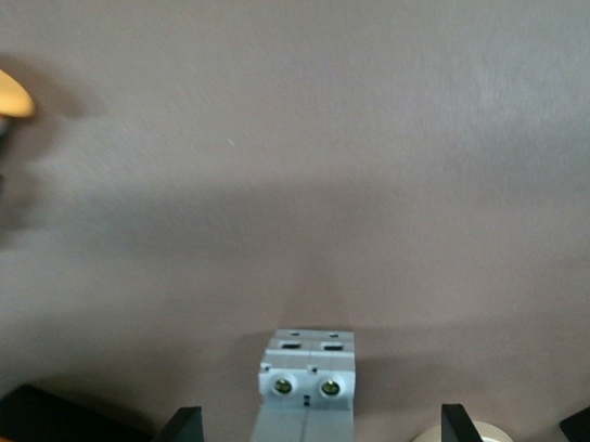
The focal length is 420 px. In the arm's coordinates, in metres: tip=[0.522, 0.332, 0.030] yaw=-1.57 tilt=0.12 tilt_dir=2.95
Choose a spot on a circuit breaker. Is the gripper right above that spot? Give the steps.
Circuit breaker: pixel (305, 433)
Going straight down, the gripper lands at: (322, 414)
Error right in the image ≈ -0.004 m
Error up in the image ≈ 0.004 m
Image right, in the arm's axes = (cos(yaw), sin(yaw)) = (cos(-1.57), sin(-1.57)) = (0.001, -1.000)
Image up, in the arm's axes = (-sin(yaw), cos(yaw)) = (1.000, 0.001)
Move = error right × image right + error up × image up = -0.004 × (0.001, -1.000) + 0.004 × (1.000, 0.001) = (0.004, 0.004) m
Goal = tip + move = (0.522, 0.332) + (0.004, 0.004) = (0.526, 0.336) m
Length of the move = √(0.004² + 0.004²) = 0.006 m
Lined up (within 0.02 m)? 0.006 < 0.02, so yes
